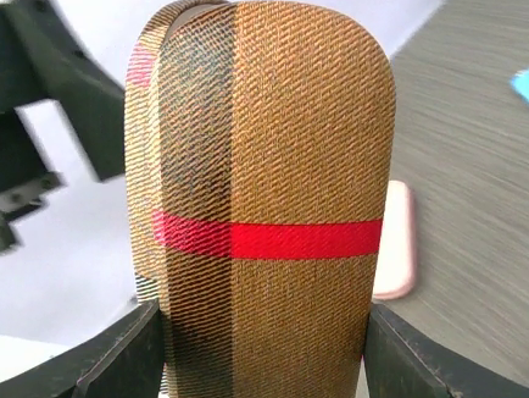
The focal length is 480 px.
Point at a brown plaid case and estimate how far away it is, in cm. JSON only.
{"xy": [260, 103], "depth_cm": 10.9}
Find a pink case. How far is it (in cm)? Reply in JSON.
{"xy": [395, 271], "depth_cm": 52.9}
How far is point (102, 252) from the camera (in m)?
0.81
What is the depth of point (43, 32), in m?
0.23
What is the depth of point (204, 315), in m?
0.13
